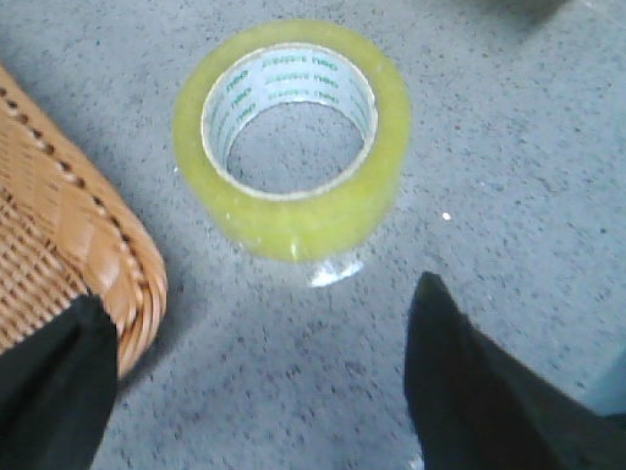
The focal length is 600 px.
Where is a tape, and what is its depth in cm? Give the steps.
Location: (285, 61)
Edges: (261, 255), (315, 21)
Apparent span = sqrt((315 - 261)^2 + (255 - 21)^2) = 240 px
Real span ≈ 11.7 cm
Depth = focal length * real span / apparent span = 600 * 11.7 / 240 = 29.2 cm
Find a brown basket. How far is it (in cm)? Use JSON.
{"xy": [5, 224], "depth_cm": 31.2}
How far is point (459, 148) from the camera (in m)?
0.311
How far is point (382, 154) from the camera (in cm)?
26.3
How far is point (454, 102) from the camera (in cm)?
32.2
